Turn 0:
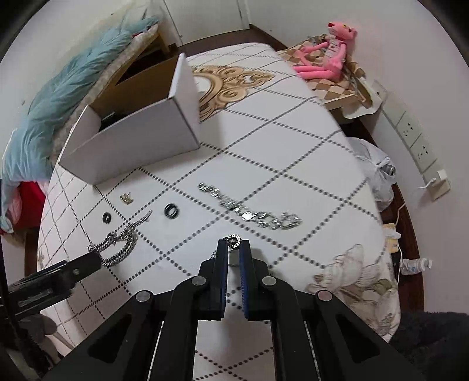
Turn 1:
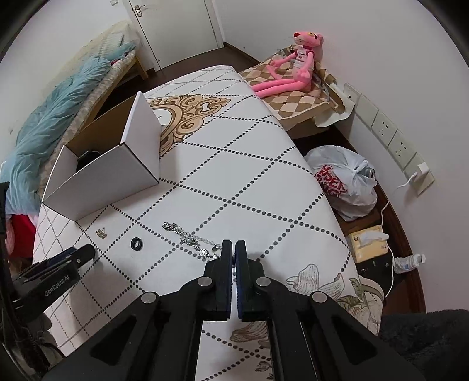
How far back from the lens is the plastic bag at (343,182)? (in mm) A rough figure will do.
424

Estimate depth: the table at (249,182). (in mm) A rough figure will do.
175

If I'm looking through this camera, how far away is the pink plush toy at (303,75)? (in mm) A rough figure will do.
473

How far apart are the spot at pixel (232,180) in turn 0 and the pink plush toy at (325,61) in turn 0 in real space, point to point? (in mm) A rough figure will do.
725

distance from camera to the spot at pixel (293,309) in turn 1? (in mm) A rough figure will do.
60

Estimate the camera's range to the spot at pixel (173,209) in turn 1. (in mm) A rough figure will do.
178

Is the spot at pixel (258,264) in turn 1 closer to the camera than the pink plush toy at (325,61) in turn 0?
Yep

